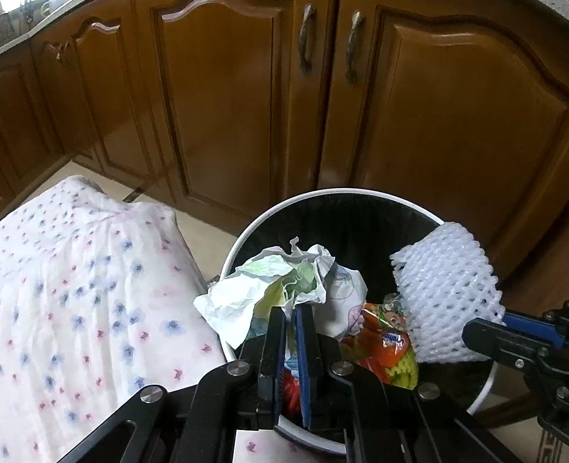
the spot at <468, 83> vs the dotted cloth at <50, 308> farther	the spot at <468, 83>
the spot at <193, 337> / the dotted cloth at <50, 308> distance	5 inches
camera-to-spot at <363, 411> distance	2 inches
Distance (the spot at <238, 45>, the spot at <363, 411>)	20 inches
